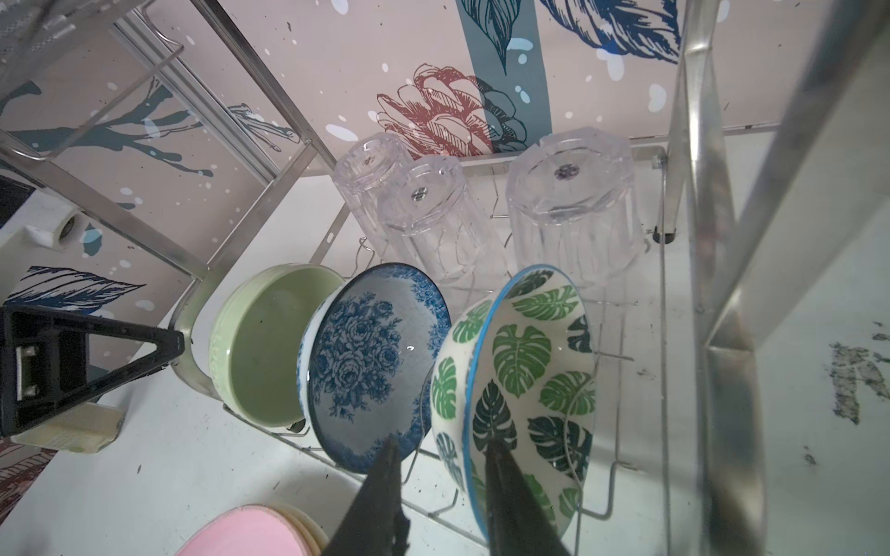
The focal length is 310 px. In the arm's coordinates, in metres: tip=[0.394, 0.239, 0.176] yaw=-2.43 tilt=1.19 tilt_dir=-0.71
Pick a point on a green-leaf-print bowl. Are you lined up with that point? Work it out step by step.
Green-leaf-print bowl: pixel (511, 387)
Where the gripper would land if it went straight down: (458, 463)
Gap right in the image ≈ 0.009 m
Gap up in the image ≈ 0.054 m
Image right, in the arm's axes = (cos(yaw), sin(yaw)) = (cos(-2.43), sin(-2.43)) = (-0.757, -0.653)
Image up, in the arm's axes = (-sin(yaw), cos(yaw)) = (0.653, -0.757)
Move = gap right * image right + gap up * image up = 0.009 * (-0.757, -0.653) + 0.054 * (0.653, -0.757) = (0.028, -0.047) m
New position = tip + move = (0.394, 0.239) + (0.028, -0.047) = (0.422, 0.192) m
Distance to move = sqrt(0.028^2 + (-0.047)^2) = 0.055 m
Lined up (within 0.02 m)? 0.055 >= 0.02, so no
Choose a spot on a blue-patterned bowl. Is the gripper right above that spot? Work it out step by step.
Blue-patterned bowl: pixel (378, 327)
Where the gripper would land if it went straight down: (458, 463)
Gap right in the image ≈ -0.082 m
Gap up in the image ≈ 0.104 m
Image right, in the arm's axes = (cos(yaw), sin(yaw)) = (cos(-2.43), sin(-2.43)) = (-0.757, -0.653)
Image up, in the arm's axes = (-sin(yaw), cos(yaw)) = (0.653, -0.757)
Move = gap right * image right + gap up * image up = -0.082 * (-0.757, -0.653) + 0.104 * (0.653, -0.757) = (0.130, -0.025) m
New position = tip + move = (0.394, 0.239) + (0.130, -0.025) = (0.524, 0.214) m
Distance to move = sqrt(0.130^2 + (-0.025)^2) = 0.132 m
Lined up (within 0.02 m)? 0.132 >= 0.02, so no
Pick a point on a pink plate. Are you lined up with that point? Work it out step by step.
Pink plate: pixel (248, 529)
Where the gripper would land if it went straight down: (458, 463)
Gap right in the image ≈ -0.214 m
Gap up in the image ≈ -0.008 m
Image right, in the arm's axes = (cos(yaw), sin(yaw)) = (cos(-2.43), sin(-2.43)) = (-0.757, -0.653)
Image up, in the arm's axes = (-sin(yaw), cos(yaw)) = (0.653, -0.757)
Move = gap right * image right + gap up * image up = -0.214 * (-0.757, -0.653) + (-0.008) * (0.653, -0.757) = (0.157, 0.146) m
New position = tip + move = (0.394, 0.239) + (0.157, 0.146) = (0.551, 0.385) m
Distance to move = sqrt(0.157^2 + 0.146^2) = 0.214 m
Lined up (within 0.02 m)? 0.214 >= 0.02, so no
